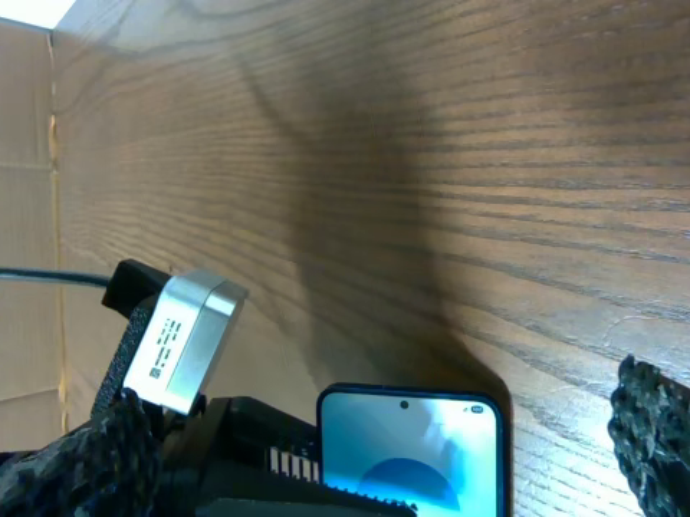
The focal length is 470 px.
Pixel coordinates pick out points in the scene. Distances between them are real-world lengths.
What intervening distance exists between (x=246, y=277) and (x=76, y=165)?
491 millimetres

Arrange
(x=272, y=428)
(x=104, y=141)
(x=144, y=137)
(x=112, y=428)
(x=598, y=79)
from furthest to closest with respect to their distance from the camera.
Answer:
1. (x=104, y=141)
2. (x=144, y=137)
3. (x=272, y=428)
4. (x=598, y=79)
5. (x=112, y=428)

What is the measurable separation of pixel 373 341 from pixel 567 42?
0.501 ft

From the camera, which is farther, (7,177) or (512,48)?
(7,177)

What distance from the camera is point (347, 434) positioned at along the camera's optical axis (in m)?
0.190

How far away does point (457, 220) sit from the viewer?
19.0 cm

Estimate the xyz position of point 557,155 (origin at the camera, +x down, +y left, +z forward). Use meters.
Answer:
(-0.036, -0.073, 0.157)

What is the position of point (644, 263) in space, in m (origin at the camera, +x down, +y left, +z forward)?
(0.002, -0.092, 0.138)

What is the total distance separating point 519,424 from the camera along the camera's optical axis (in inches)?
6.85

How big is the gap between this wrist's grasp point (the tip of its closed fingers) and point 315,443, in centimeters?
12.2

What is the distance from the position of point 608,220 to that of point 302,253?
0.169 m

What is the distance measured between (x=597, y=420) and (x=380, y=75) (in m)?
0.170

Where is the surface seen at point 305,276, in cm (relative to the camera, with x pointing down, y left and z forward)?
(1.0, 2.3, 27.3)

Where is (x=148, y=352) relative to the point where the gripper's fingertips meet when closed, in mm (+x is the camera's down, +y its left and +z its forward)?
(-4, 67, 58)

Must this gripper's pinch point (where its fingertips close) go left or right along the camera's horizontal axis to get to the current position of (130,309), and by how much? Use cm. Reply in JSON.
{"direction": "left", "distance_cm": 8.9}

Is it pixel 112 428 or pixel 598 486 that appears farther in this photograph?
pixel 598 486

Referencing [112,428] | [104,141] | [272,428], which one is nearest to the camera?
[112,428]

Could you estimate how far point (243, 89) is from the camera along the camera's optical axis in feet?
1.030

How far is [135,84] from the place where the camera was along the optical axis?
47.5 cm

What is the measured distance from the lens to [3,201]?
0.757 meters

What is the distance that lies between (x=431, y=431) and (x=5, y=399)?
0.872 metres

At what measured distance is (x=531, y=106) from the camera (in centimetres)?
16.3

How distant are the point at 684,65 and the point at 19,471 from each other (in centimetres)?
17.7

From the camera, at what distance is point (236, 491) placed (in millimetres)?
156

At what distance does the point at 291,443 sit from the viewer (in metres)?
0.206

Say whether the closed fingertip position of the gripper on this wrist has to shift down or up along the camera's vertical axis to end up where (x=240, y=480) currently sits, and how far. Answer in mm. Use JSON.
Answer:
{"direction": "down", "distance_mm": 41}

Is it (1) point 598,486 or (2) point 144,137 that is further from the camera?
(2) point 144,137
